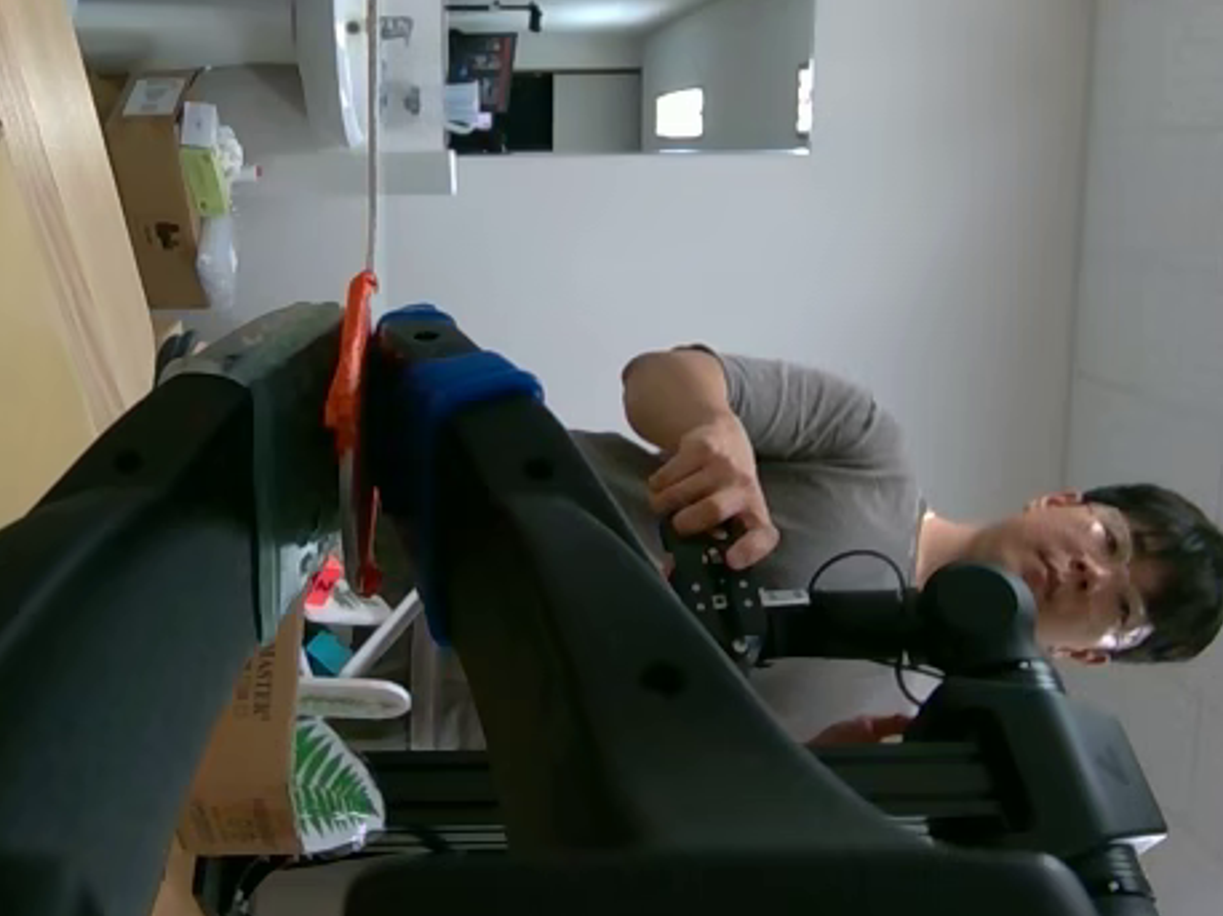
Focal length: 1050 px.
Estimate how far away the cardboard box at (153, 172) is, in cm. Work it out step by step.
Physical size ≈ 50.6 cm
Edges: (149, 73), (160, 307)
Size in the image = √((160 - 149)² + (307 - 73)²) = 234 px
Depth = focal length · physical size / size in the image = 1050 · 50.6 / 234 = 227.1 cm
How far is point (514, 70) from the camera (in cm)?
262.1
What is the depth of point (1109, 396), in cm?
238.8
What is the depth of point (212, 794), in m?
0.65
